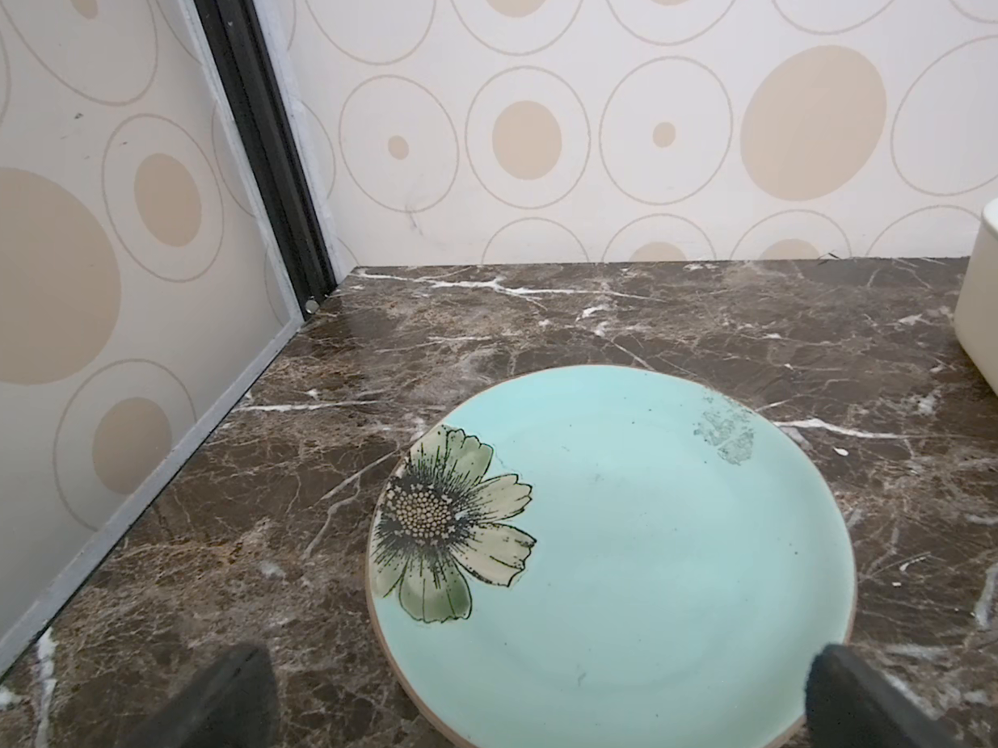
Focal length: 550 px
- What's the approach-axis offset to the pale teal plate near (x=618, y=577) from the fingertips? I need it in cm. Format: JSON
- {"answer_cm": 10.6}
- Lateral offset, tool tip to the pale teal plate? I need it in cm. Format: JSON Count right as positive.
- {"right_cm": 3.5}
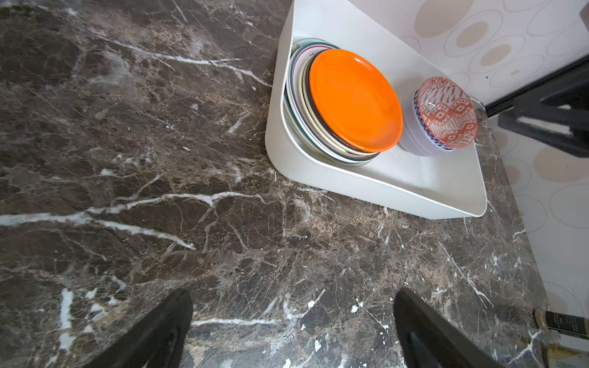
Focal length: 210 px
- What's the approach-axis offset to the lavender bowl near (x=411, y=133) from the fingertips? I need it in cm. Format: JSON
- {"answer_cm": 27.1}
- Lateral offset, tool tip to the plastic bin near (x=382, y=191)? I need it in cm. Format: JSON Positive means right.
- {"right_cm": 11.1}
